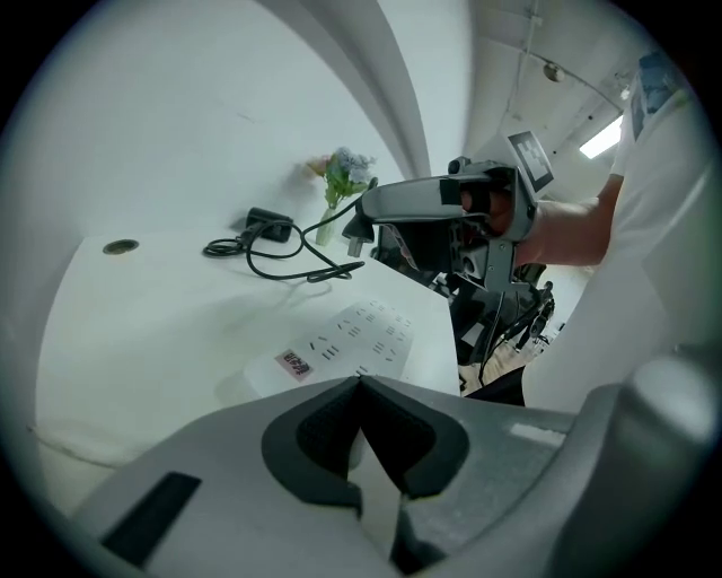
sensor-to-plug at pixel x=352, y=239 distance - 14 cm
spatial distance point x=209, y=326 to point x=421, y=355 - 27 cm
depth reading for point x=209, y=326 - 14 cm
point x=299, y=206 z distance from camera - 57 cm
